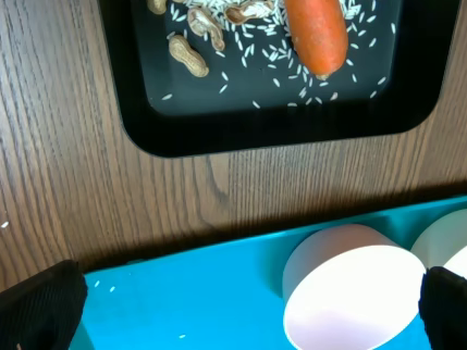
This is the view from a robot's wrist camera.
Q1. Which is closer to the manipulator's fingertips, the carrot or the big teal serving tray at 193,299?
A1. the carrot

Q2. sideways move needed to align with the shallow black rectangular tray at 207,125 in millimeters?
A2. 29 mm to the left

Q3. would 92 mm of forward travel leave the gripper short of the shallow black rectangular tray at 207,125
True or false?
A3. true

